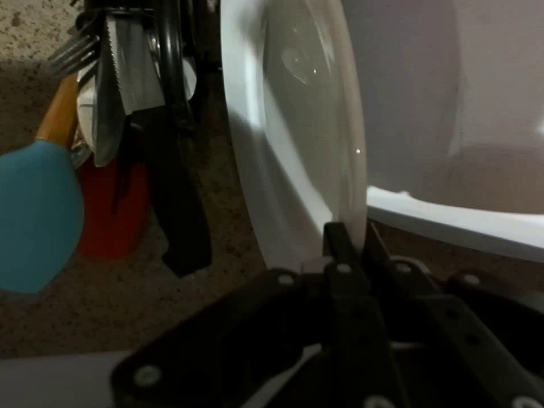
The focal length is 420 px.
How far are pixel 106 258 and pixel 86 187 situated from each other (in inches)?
3.31

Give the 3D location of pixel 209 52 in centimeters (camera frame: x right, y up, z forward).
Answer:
(-5.7, 13.8, 37.7)

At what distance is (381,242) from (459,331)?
0.06 meters

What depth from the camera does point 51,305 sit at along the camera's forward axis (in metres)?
0.36

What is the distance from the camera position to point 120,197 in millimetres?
324

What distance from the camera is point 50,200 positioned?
0.26 m

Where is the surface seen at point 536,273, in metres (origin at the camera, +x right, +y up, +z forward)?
(0.267, -0.070, 0.419)

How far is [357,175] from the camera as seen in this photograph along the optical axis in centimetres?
15.5

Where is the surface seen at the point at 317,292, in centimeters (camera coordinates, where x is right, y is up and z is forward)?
(1.4, -2.6, 12.3)

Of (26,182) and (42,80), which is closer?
(26,182)

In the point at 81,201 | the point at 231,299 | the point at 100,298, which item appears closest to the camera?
the point at 231,299

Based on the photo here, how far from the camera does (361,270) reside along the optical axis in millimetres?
128

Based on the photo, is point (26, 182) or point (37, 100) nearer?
point (26, 182)

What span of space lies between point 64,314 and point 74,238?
0.13 metres

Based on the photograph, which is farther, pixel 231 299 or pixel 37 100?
pixel 37 100

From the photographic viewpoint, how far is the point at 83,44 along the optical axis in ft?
0.95

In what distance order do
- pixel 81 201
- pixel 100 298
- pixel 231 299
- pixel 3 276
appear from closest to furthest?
1. pixel 231 299
2. pixel 3 276
3. pixel 81 201
4. pixel 100 298

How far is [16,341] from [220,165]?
23.5 centimetres

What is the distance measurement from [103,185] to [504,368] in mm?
290

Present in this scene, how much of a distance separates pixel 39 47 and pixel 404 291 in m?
0.40

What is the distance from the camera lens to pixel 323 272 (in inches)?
5.03

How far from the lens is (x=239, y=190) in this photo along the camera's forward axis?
0.39 m

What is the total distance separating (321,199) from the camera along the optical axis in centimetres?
19.4
